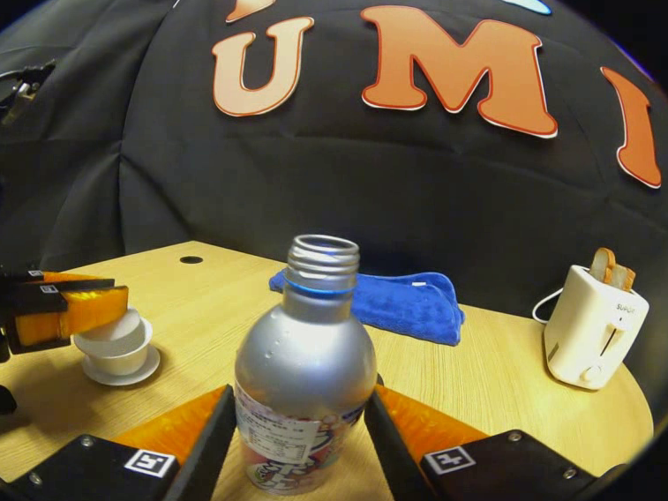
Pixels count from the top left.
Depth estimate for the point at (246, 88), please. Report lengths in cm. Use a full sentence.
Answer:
In camera coordinates, the point at (246, 88) has a depth of 53.0 cm.
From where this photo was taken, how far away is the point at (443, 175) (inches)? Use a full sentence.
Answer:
The point at (443, 175) has a depth from the camera of 17.6 in.
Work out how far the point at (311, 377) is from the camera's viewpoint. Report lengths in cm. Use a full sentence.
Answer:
Seen from the camera, the point at (311, 377) lies at a depth of 8.6 cm.
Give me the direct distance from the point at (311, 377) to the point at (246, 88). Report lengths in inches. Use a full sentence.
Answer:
The distance separating the point at (311, 377) and the point at (246, 88) is roughly 26.5 in.
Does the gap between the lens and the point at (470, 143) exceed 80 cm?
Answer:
no
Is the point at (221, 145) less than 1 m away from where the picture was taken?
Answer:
yes
